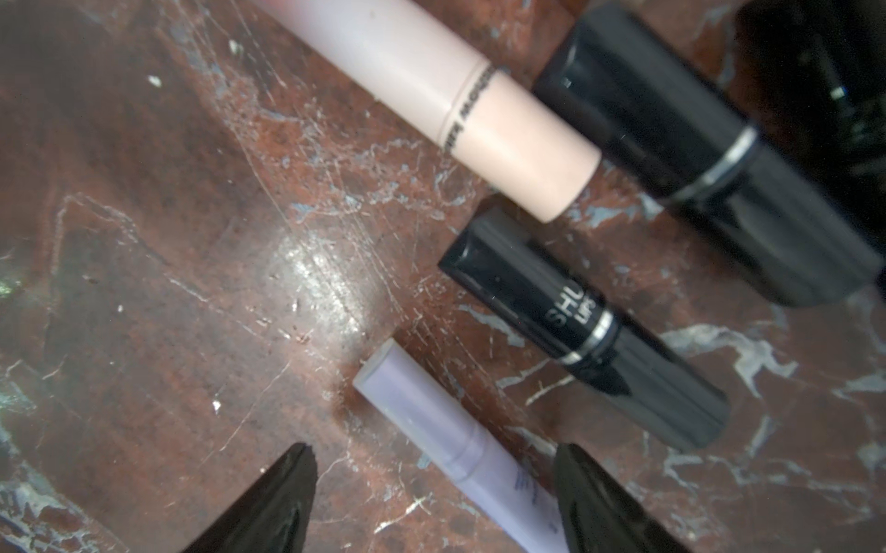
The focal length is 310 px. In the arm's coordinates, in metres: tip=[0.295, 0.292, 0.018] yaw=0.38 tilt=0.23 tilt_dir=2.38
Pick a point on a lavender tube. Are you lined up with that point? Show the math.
Lavender tube: pixel (416, 406)
Spot straight below the gripper: (434, 456)
Error right in the image: about -0.005 m
Error up in the image: about 0.017 m
Image right, in the arm's axes = (cos(yaw), sin(yaw)) = (cos(0.38), sin(0.38)) = (0.929, 0.371)
Image up, in the arm's axes = (-sin(yaw), cos(yaw)) = (-0.371, 0.929)
Move = error right * image right + error up * image up = -0.005 * (0.929, 0.371) + 0.017 * (-0.371, 0.929) = (-0.011, 0.014) m
New position = tip + move = (0.295, 0.292) + (-0.011, 0.014) = (0.284, 0.306) m
Length of the move = sqrt((-0.011)^2 + 0.014^2) = 0.018 m
Lined up (within 0.02 m)? 0.018 < 0.02, so yes
